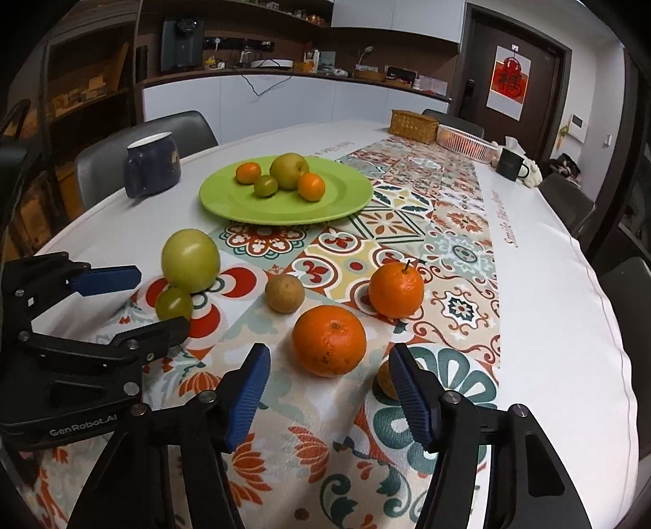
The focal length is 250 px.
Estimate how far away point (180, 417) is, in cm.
6.1
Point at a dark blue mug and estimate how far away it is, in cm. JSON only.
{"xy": [152, 166], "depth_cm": 26.8}
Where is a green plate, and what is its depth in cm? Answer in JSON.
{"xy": [224, 197], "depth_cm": 27.0}
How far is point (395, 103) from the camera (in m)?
1.50
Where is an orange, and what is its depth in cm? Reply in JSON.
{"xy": [328, 337], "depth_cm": 12.4}
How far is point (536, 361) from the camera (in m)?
0.15
